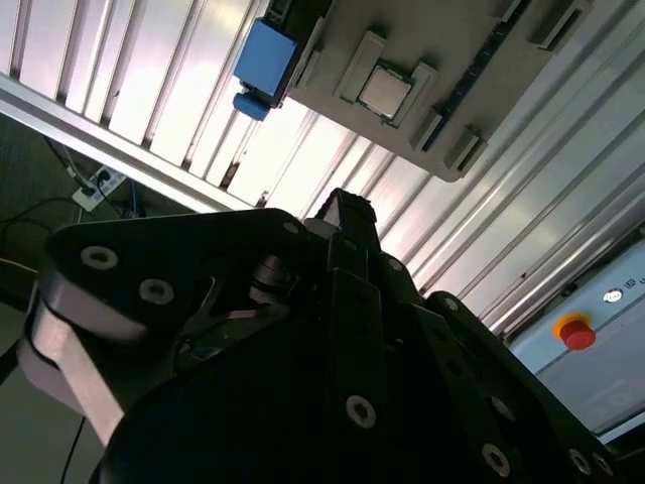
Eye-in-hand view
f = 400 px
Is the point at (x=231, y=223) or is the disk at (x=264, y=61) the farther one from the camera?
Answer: The disk at (x=264, y=61).
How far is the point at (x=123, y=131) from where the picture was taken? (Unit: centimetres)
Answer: About 36.7 cm.
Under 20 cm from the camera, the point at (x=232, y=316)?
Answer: Yes.
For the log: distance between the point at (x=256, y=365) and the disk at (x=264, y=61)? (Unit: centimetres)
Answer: About 15.0 cm.
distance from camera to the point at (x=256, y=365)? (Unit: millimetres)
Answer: About 72 mm.
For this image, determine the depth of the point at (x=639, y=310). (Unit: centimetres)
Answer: About 39.4 cm.
